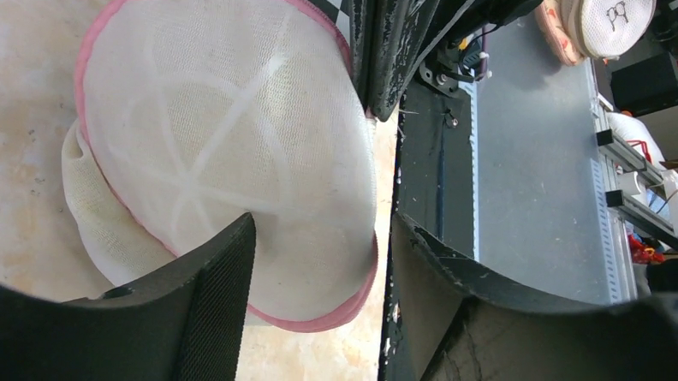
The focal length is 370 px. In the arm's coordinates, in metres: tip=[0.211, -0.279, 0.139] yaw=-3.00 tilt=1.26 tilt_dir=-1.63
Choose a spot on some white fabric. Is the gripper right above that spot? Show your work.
White fabric: at (228, 128)
Spot straight below the gripper: (324, 223)
Error right in the picture ≈ -0.042 m
Error up in the picture ≈ 0.032 m
Picture right, in the arm's axes = (cos(yaw), sin(yaw)) = (cos(-3.00), sin(-3.00)) = (-0.990, -0.141)
Picture up, in the arm's axes = (-sin(yaw), cos(yaw)) = (0.141, -0.990)
Move = error right × picture right + error up × picture up = -0.042 × (-0.990, -0.141) + 0.032 × (0.141, -0.990) = (0.046, -0.026) m
Target = tip + move = (0.211, -0.279) + (0.046, -0.026) = (0.257, -0.305) m
Distance to move = √(0.046² + (-0.026)²) = 0.053 m
Lined up (within 0.02 m)? 0.053 ≥ 0.02, so no
